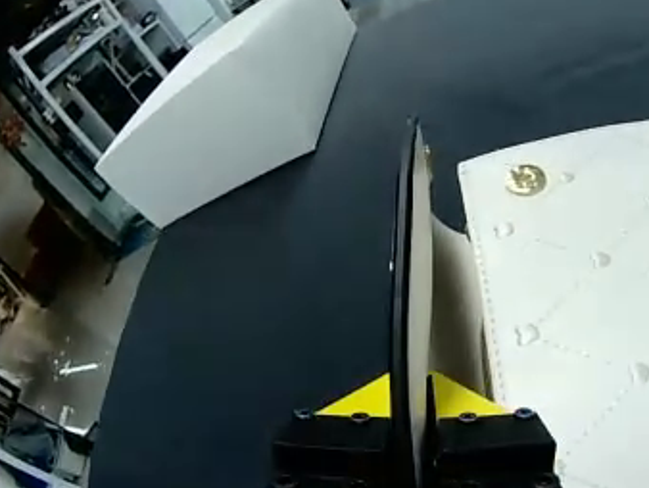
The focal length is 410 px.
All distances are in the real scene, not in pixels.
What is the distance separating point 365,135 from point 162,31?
4.249 metres

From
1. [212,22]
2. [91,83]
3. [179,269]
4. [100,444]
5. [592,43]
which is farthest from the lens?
[212,22]

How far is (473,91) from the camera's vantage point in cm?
35.9

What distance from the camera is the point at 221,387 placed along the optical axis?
31.3 cm

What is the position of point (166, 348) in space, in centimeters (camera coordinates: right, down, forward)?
(-17.1, 10.8, 39.7)

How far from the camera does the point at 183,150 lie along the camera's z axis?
478 mm

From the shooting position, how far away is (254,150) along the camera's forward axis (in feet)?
1.523

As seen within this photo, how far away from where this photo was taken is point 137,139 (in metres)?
0.474

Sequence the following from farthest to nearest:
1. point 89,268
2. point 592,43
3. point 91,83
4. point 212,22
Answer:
1. point 212,22
2. point 89,268
3. point 91,83
4. point 592,43

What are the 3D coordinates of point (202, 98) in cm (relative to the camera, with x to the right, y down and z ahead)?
(-14.1, -15.6, 41.9)

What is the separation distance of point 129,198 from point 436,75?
0.460m

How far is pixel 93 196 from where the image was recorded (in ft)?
10.186

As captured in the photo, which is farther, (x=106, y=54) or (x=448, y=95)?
(x=106, y=54)

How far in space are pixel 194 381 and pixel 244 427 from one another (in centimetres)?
8.7

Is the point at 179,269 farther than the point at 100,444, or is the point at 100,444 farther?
the point at 179,269

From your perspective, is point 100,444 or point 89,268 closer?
point 100,444

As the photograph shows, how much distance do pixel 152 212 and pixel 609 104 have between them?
586 mm

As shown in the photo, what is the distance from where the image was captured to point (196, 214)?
1.811 feet

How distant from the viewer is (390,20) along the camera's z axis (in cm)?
63.9

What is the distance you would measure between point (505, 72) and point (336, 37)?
0.342 meters

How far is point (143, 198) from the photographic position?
559 mm

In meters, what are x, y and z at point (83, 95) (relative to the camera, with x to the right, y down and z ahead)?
(-2.229, -1.259, 3.002)

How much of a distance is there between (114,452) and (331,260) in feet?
1.042
